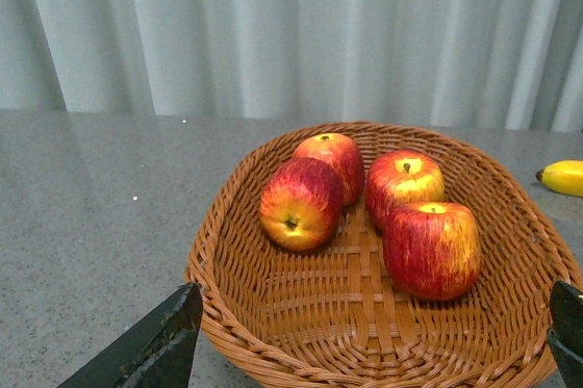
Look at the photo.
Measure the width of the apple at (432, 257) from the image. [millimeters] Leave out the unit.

63

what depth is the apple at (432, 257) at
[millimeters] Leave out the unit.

261

